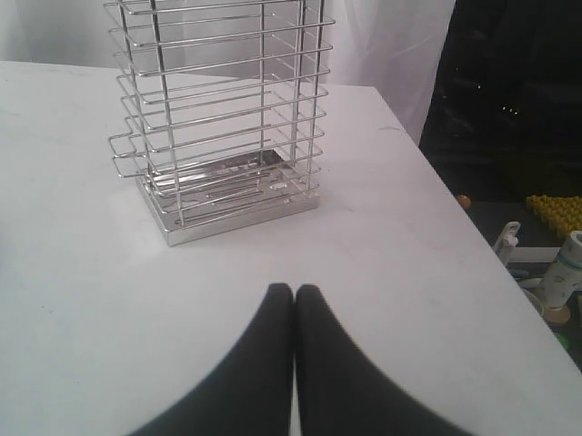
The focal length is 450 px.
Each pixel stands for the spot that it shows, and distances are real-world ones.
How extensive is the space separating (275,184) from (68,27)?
466mm

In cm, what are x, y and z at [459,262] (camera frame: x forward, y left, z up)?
(41.0, -15.4, -6.0)

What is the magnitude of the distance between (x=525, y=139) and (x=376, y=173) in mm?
1455

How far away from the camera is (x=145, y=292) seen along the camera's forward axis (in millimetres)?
342

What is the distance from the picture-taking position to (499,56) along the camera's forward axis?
1557 mm

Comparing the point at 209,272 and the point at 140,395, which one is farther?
the point at 209,272

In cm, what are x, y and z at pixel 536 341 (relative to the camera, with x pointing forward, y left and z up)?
(34.3, -18.7, -11.0)

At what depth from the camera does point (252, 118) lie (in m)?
0.61

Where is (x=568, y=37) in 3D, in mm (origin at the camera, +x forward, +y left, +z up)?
(1505, -929, 530)

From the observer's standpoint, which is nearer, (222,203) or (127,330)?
(127,330)

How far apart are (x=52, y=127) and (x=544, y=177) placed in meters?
1.80

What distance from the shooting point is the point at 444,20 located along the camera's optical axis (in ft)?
2.48

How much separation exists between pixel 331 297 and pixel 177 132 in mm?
313

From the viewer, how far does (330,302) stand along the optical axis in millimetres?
354

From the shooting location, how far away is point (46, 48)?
70.9cm

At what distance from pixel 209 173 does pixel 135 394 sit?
0.25 m

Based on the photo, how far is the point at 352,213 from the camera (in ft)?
1.50

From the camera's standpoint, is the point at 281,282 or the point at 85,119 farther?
the point at 85,119

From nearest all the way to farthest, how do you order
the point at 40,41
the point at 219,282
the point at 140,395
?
the point at 140,395
the point at 219,282
the point at 40,41

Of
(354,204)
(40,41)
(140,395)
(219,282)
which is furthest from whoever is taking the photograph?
(40,41)

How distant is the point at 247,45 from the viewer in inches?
29.21

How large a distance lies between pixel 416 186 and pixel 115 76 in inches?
18.71

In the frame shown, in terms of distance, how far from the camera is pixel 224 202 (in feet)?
1.45
